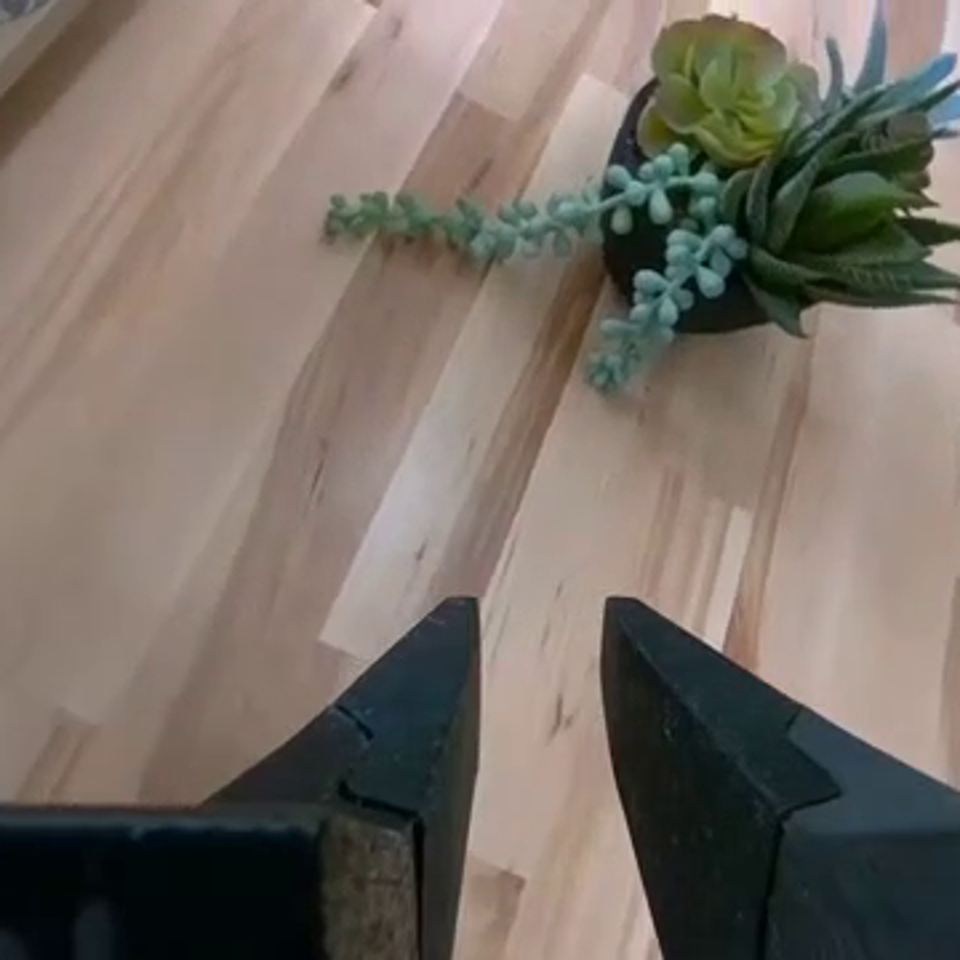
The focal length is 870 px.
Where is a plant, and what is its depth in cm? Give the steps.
Position in the image: (737, 92)
Edge pixels: (658, 82), (813, 105)
Apparent size = √((813 - 658)² + (105 - 82)²) = 157 px
Real size ≈ 5.6 cm
Distance = focal length × real size / apparent size = 870 × 5.6 / 157 = 31.0 cm
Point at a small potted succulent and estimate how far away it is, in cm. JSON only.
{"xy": [753, 209], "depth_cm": 27.4}
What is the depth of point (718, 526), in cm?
32.5
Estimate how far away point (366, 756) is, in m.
0.066
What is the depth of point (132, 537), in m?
0.257
